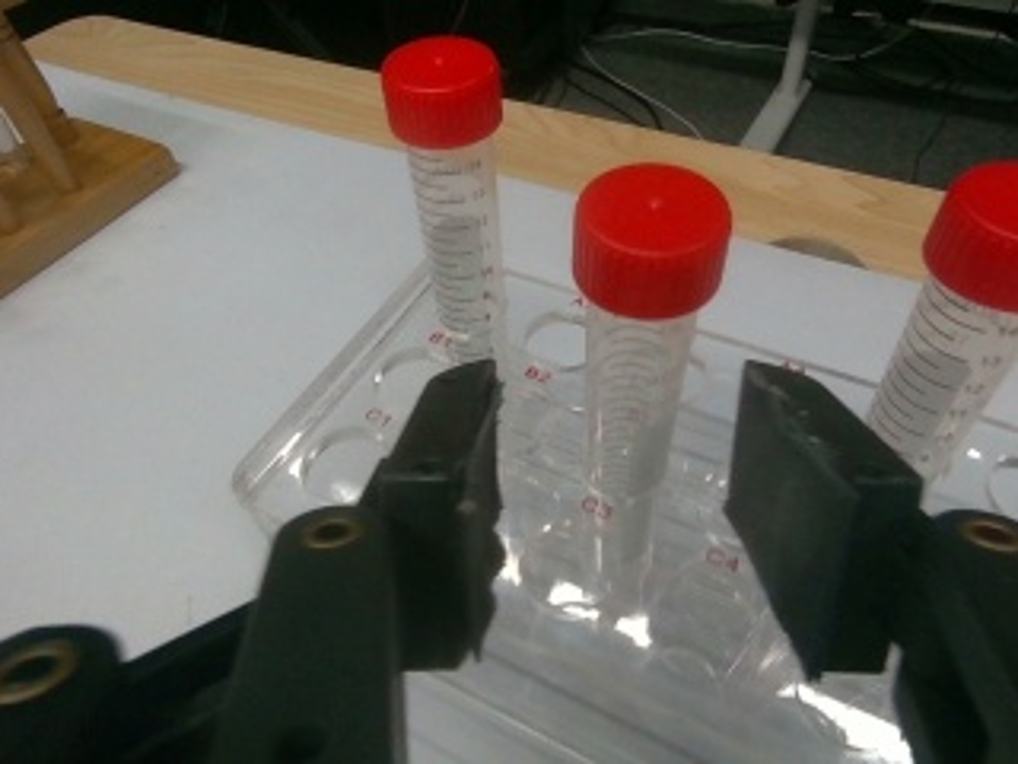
Operator: I'd like the distance from the camera to the red cap at (650, 214). Give it in centimetres.
Robot: 8.9 cm
Operator: Not the length, the width: how wide is the red cap at (650, 214), in centimetres?
Robot: 1.9 cm
